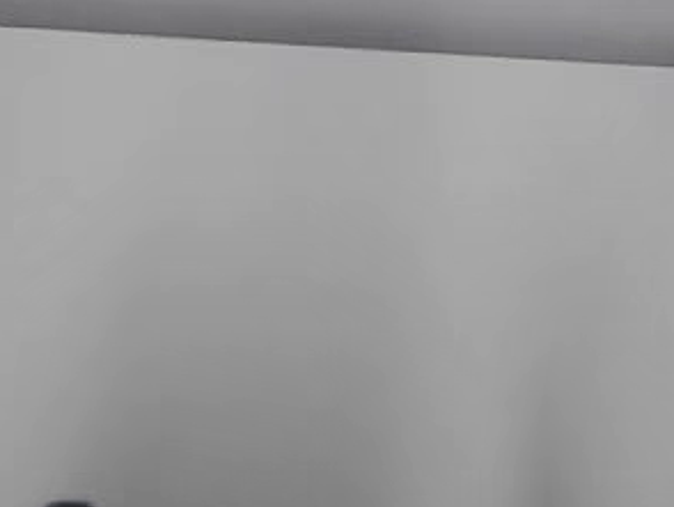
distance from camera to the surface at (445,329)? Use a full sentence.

The estimated depth of the surface at (445,329) from the camera is 13.3 inches.

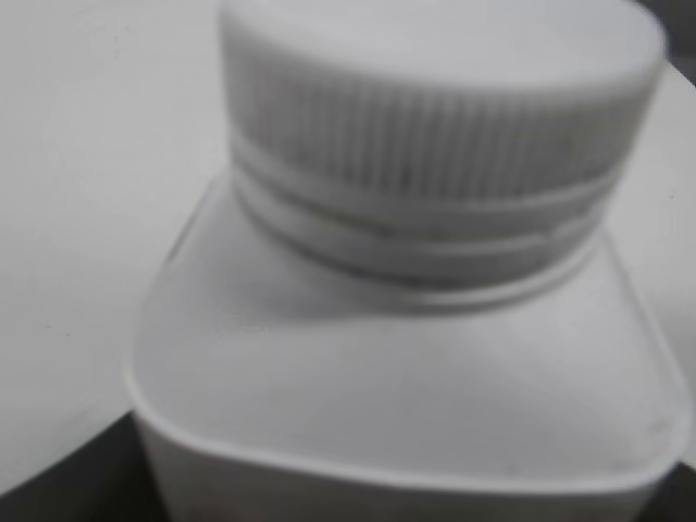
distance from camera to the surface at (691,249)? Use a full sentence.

The estimated depth of the surface at (691,249) from the camera is 8.9 inches.

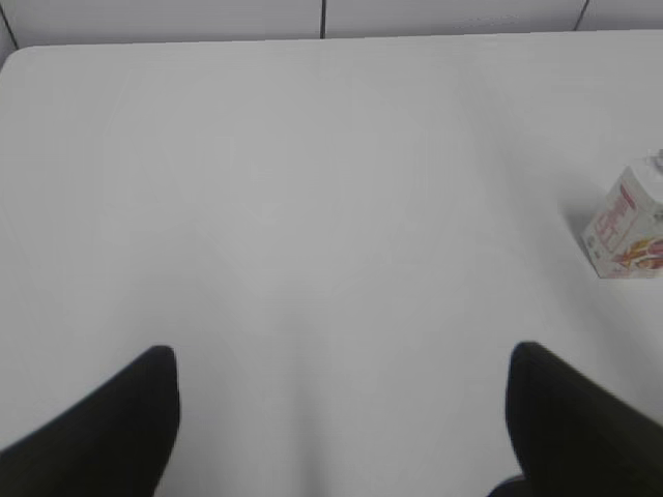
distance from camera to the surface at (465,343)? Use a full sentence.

The estimated depth of the surface at (465,343) from the camera is 15.9 inches.

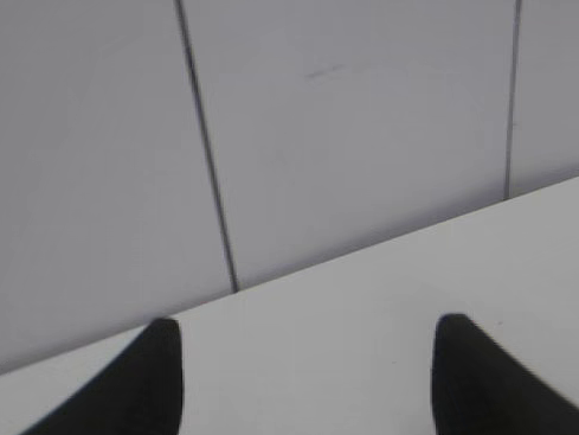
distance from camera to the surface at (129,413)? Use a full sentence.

The estimated depth of the surface at (129,413) from the camera is 3.4 inches.

